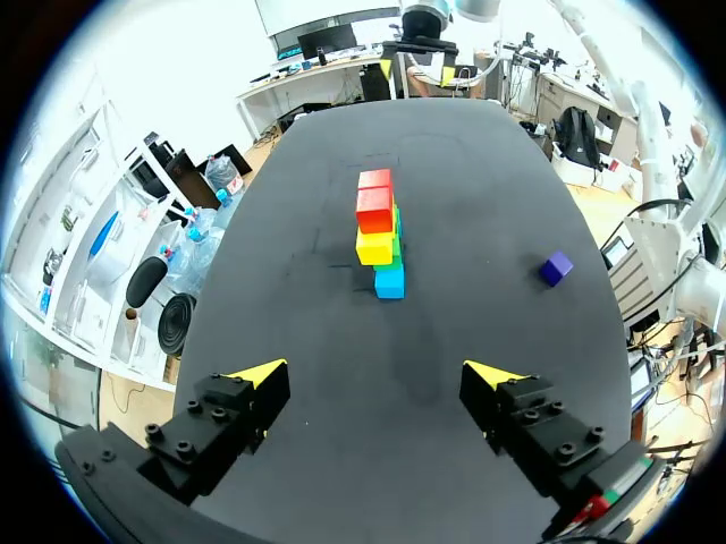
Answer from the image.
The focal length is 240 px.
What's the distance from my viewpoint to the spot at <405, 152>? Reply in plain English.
The camera depth at the spot at <405, 152> is 435 millimetres.
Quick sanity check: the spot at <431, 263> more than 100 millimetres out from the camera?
yep
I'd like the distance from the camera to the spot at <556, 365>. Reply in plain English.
Relative to the camera, the spot at <556, 365> sits at a depth of 203 millimetres.
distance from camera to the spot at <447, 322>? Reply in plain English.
The depth of the spot at <447, 322> is 258 millimetres.
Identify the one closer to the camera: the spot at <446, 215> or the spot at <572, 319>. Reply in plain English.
Of the spot at <446, 215> and the spot at <572, 319>, the shallower in depth is the spot at <572, 319>.
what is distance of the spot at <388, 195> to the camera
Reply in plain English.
The range from the camera to the spot at <388, 195> is 205 millimetres.
